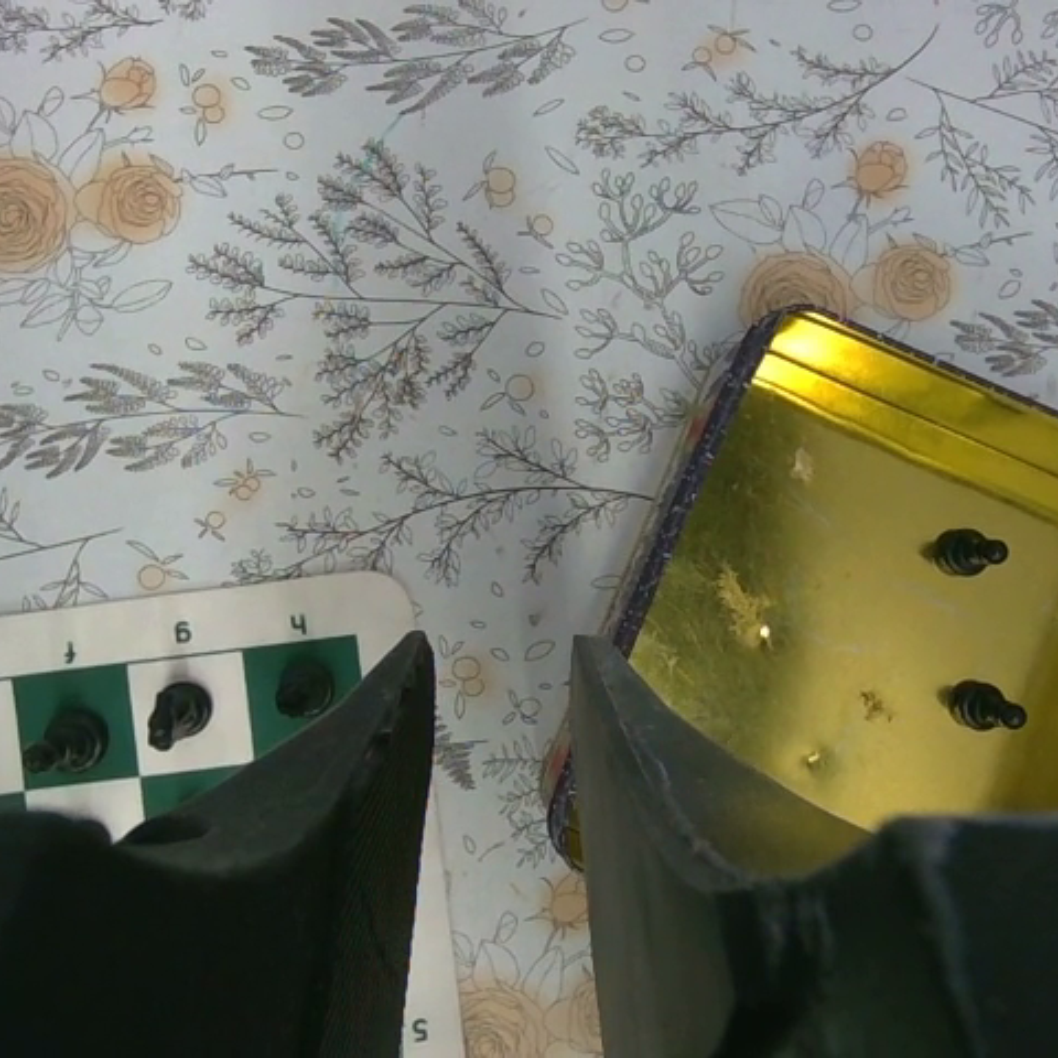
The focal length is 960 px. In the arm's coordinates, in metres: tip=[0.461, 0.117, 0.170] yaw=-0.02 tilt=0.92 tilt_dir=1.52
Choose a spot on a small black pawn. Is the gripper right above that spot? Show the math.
Small black pawn: at (69, 750)
Going straight down, the gripper lands at: (491, 619)
Offset right in the image: about -0.129 m
Offset up in the image: about -0.039 m
Image right, in the arm's axes = (cos(yaw), sin(yaw)) = (cos(-0.02), sin(-0.02)) = (1.000, -0.020)
Image up, in the arm's axes = (-sin(yaw), cos(yaw)) = (0.020, 1.000)
Move = offset right * image right + offset up * image up = -0.129 * (1.000, -0.020) + (-0.039) * (0.020, 1.000) = (-0.130, -0.036) m
Target = tip + move = (0.461, 0.117) + (-0.130, -0.036) = (0.331, 0.081) m
Length of the move = sqrt((-0.130)^2 + (-0.036)^2) = 0.135 m
Lined up (within 0.02 m)? 0.135 >= 0.02, so no
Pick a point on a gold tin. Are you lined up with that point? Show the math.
Gold tin: at (814, 633)
Going straight down, the gripper lands at: (491, 619)
Offset right in the image: about 0.106 m
Offset up in the image: about -0.005 m
Image right, in the arm's axes = (cos(yaw), sin(yaw)) = (cos(-0.02), sin(-0.02)) = (1.000, -0.020)
Image up, in the arm's axes = (-sin(yaw), cos(yaw)) = (0.020, 1.000)
Move = offset right * image right + offset up * image up = 0.106 * (1.000, -0.020) + (-0.005) * (0.020, 1.000) = (0.106, -0.007) m
Target = tip + move = (0.461, 0.117) + (0.106, -0.007) = (0.567, 0.110) m
Length of the move = sqrt(0.106^2 + (-0.007)^2) = 0.106 m
Lined up (within 0.02 m)? 0.106 >= 0.02, so no
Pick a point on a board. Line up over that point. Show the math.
Board: at (3, 671)
Going straight down, the gripper lands at: (491, 619)
Offset right in the image: about -0.158 m
Offset up in the image: about -0.016 m
Image right, in the arm's axes = (cos(yaw), sin(yaw)) = (cos(-0.02), sin(-0.02)) = (1.000, -0.020)
Image up, in the arm's axes = (-sin(yaw), cos(yaw)) = (0.020, 1.000)
Move = offset right * image right + offset up * image up = -0.158 * (1.000, -0.020) + (-0.016) * (0.020, 1.000) = (-0.158, -0.013) m
Target = tip + move = (0.461, 0.117) + (-0.158, -0.013) = (0.303, 0.104) m
Length of the move = sqrt((-0.158)^2 + (-0.013)^2) = 0.159 m
Already lined up (within 0.02 m)? 0.159 >= 0.02, so no
